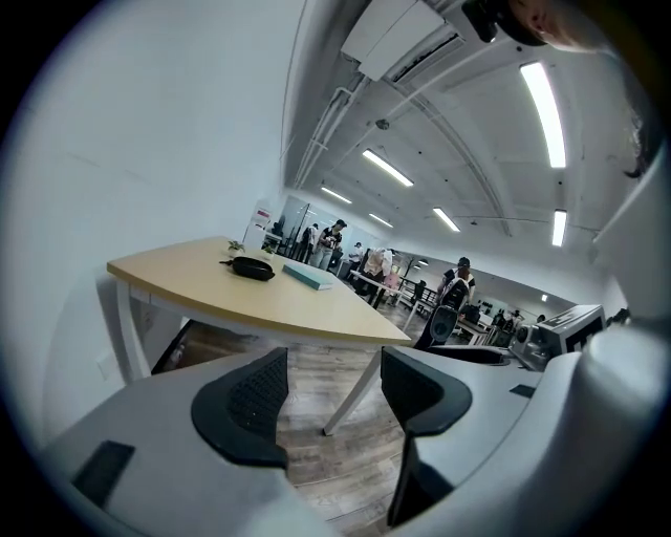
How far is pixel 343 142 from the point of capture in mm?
3284

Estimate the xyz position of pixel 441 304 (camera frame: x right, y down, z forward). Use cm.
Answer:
(138.6, 47.0, 182.3)

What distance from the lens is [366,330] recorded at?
52.4 cm

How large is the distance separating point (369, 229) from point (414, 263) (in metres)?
2.036

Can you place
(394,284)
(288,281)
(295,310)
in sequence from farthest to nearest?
(394,284)
(288,281)
(295,310)

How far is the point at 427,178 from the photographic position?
11.446 ft

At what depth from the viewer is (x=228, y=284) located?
1.397ft

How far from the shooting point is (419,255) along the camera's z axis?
5.064m

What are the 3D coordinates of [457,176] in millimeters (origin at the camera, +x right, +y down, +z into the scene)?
(2811, -2137, 2818)

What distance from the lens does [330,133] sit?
2.235 m

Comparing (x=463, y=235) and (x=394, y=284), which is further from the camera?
(x=463, y=235)

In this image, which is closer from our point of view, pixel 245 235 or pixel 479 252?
pixel 245 235

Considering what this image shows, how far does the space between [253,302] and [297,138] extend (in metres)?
4.093

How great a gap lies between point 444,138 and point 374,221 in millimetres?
3282

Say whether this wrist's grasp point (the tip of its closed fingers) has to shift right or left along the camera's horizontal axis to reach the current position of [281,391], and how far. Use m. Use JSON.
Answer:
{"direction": "left", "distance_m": 0.043}

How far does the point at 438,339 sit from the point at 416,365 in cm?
221.9

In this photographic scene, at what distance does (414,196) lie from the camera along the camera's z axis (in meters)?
4.545

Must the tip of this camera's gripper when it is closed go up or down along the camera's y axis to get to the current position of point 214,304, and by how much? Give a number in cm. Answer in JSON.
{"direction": "down", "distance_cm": 2.8}

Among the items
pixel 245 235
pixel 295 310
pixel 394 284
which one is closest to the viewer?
pixel 295 310

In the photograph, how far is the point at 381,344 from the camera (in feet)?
1.743

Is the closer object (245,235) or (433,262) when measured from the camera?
(245,235)

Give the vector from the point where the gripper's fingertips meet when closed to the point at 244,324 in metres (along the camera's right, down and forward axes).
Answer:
(-0.226, 0.080, 0.226)

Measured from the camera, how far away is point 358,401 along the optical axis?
0.616m

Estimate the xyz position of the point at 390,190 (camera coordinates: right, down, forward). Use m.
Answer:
(1.766, -2.553, 4.675)

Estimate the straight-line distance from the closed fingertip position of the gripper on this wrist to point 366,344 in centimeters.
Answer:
45.4

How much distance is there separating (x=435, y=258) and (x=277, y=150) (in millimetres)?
5247

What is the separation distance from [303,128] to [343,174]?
7.681ft
